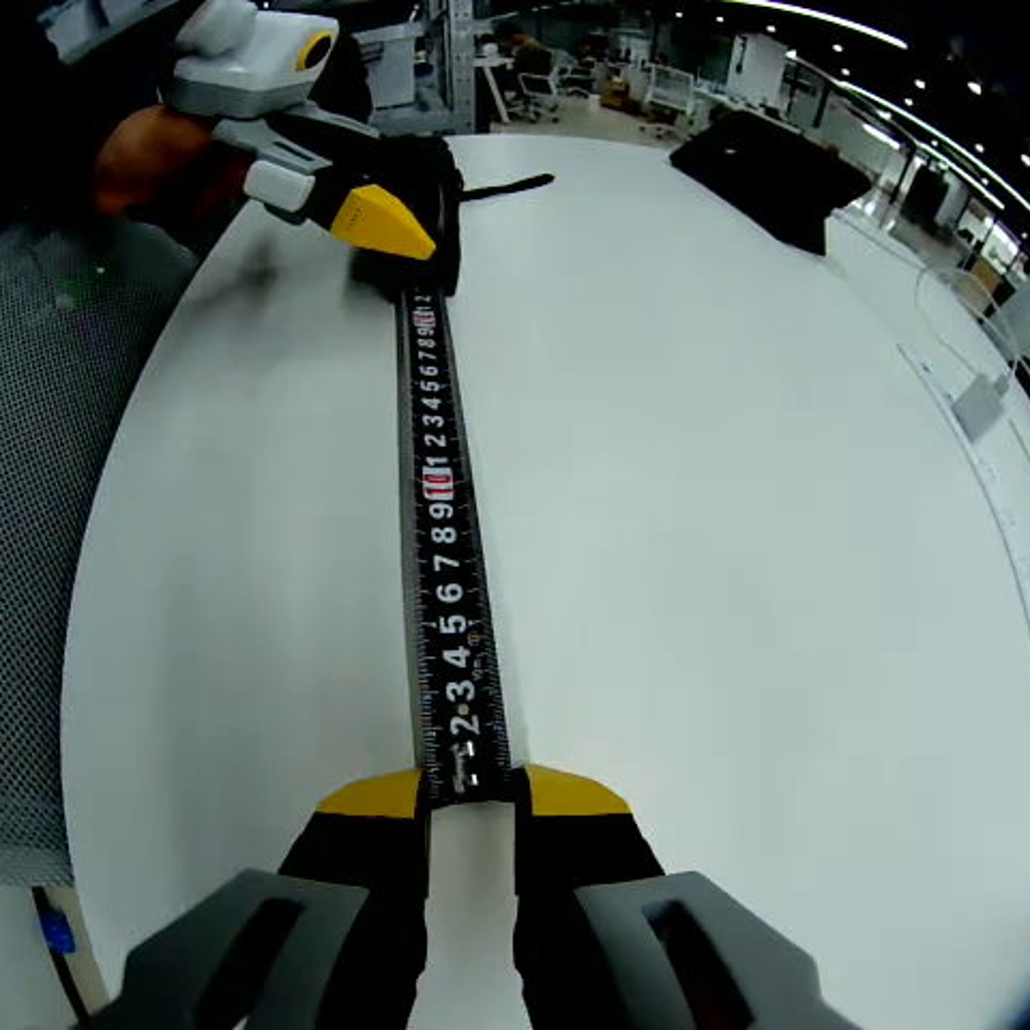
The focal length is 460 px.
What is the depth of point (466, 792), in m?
0.102
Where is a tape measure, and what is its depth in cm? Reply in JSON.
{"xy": [462, 730], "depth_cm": 11.0}
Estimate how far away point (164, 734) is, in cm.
13.2
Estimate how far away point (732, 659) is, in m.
0.140
